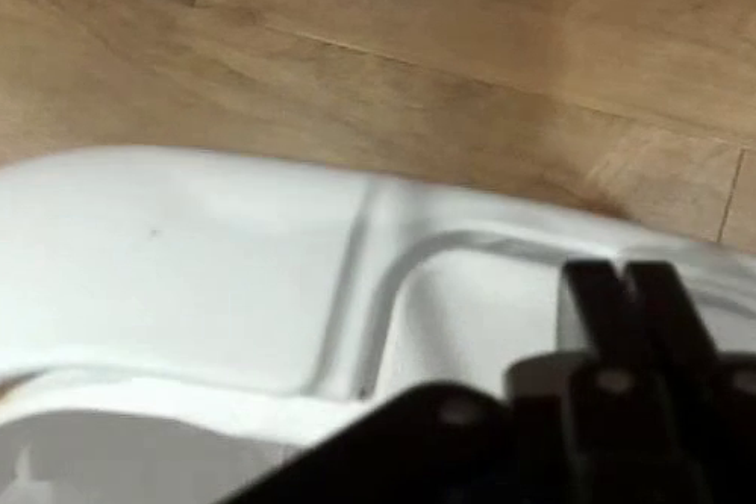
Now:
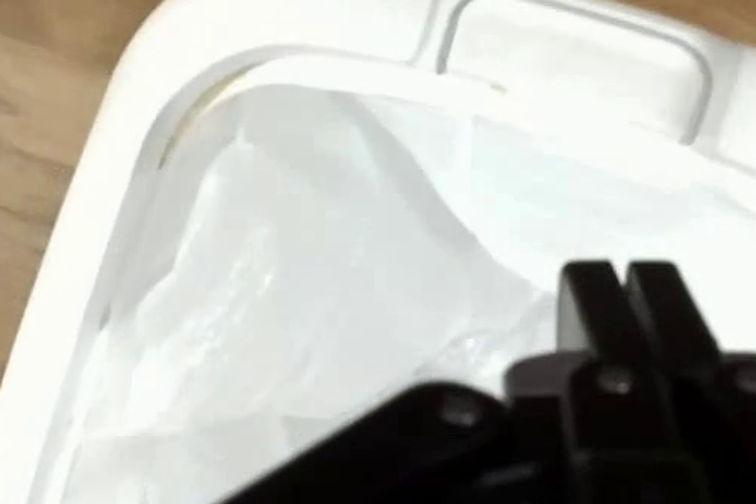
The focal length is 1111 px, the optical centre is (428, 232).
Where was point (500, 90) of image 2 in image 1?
hidden
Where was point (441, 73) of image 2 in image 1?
hidden
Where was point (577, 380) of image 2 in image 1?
on the gripper
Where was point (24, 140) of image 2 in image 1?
out of view
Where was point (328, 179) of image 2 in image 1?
out of view
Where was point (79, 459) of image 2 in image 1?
out of view
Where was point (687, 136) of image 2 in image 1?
out of view
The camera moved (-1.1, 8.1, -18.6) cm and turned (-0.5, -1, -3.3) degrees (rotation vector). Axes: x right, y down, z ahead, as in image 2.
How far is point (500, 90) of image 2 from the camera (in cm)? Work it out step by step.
Same point in image 1: hidden, so can't triangulate
Depth ~ 36.4 cm
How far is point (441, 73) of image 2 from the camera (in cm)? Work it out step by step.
Same point in image 1: hidden, so can't triangulate
Depth ~ 36.6 cm
